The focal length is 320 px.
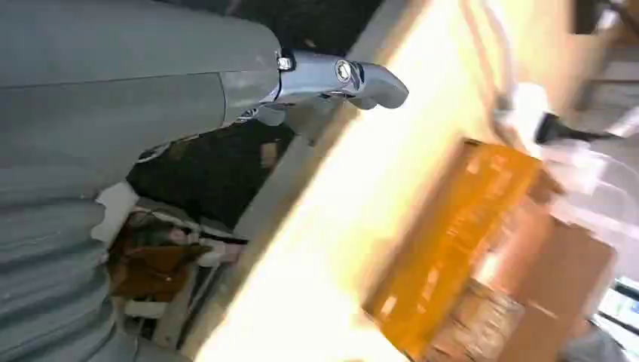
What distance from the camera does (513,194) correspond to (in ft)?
0.942

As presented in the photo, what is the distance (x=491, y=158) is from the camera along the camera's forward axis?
311 millimetres
